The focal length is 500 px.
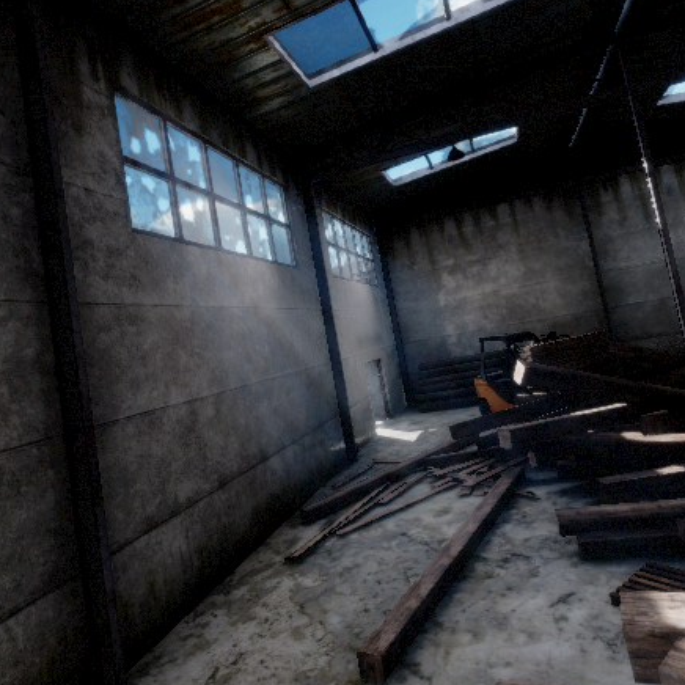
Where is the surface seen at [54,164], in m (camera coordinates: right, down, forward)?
(-2.96, -1.86, 5.19)

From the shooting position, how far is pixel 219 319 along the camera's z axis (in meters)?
8.20

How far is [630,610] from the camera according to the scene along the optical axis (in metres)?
2.10

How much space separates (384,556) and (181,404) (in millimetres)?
3420

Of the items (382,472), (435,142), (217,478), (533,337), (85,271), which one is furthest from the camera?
(533,337)

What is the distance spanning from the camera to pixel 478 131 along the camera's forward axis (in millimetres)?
11388

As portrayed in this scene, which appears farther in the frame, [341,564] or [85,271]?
[341,564]

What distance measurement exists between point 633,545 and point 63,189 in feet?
23.9

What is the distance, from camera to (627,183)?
1757cm

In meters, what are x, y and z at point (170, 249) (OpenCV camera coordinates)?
(-2.45, -1.37, 7.25)

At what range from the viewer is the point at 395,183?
17.2 m

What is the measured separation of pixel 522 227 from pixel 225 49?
14.0 m

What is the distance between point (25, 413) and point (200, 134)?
5.64m

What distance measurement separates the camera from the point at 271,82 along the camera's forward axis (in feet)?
30.1

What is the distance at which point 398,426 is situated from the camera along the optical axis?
1637cm

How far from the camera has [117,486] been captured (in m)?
5.79

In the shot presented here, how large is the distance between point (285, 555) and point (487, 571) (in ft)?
10.2

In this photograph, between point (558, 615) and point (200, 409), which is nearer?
point (558, 615)

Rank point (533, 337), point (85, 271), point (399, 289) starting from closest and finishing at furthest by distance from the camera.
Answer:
1. point (85, 271)
2. point (533, 337)
3. point (399, 289)

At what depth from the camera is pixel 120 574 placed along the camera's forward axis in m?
5.68

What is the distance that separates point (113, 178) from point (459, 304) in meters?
15.4

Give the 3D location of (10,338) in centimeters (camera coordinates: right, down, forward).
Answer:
(-304, -6, 481)
